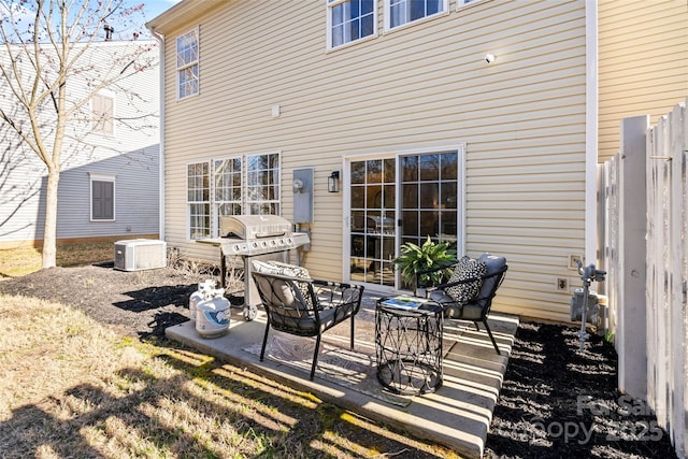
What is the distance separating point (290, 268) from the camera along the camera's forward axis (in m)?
3.96

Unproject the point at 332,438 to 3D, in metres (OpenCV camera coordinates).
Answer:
(-0.07, 1.30, 2.17)

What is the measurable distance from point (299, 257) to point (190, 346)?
9.92ft

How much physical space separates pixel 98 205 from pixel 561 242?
46.8ft

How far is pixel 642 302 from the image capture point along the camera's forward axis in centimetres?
249

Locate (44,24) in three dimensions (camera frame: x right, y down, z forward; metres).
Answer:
(-6.86, -4.70, 7.94)

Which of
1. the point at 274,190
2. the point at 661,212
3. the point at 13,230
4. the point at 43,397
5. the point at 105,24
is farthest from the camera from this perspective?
the point at 13,230

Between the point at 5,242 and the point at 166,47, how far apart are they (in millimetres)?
7655

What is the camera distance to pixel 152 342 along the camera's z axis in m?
3.78

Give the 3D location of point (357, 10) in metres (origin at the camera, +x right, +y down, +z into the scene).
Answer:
(0.22, -3.60, 5.68)

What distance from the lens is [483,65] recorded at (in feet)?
14.9

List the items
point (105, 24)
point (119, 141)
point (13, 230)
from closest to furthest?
1. point (105, 24)
2. point (13, 230)
3. point (119, 141)

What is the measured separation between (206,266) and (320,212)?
344 cm

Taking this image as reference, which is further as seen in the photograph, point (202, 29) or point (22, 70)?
point (22, 70)

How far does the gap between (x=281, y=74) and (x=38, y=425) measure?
20.1ft

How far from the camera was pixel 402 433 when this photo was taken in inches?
86.2

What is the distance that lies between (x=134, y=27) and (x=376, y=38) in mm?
7494

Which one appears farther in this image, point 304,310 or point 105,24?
point 105,24

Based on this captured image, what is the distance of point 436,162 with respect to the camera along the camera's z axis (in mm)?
4926

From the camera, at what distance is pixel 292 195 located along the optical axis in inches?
255

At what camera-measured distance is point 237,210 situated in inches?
301

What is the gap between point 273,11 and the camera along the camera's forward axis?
6770 millimetres
